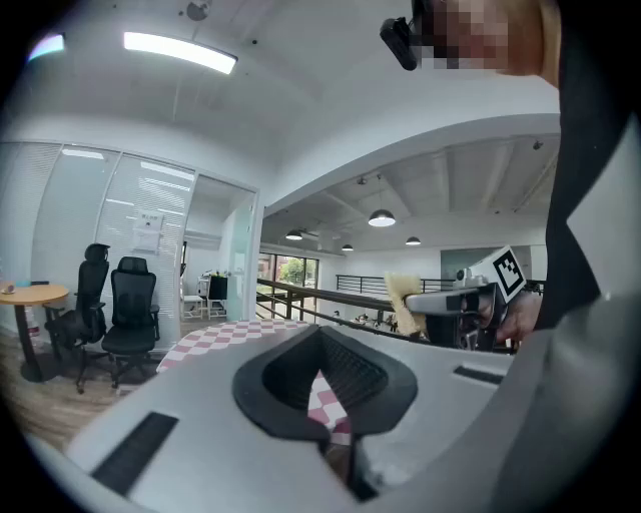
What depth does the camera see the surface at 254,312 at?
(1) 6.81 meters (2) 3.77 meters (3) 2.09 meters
3
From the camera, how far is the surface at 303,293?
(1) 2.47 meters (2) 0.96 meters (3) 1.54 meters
3
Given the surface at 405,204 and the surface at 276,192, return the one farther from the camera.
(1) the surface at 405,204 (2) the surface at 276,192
1
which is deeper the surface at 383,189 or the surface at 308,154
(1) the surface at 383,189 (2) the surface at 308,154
1
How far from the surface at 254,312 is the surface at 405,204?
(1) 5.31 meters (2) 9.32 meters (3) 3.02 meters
1
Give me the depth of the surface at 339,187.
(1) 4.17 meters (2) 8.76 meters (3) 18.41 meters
1
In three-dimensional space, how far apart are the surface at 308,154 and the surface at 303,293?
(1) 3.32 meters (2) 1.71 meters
2
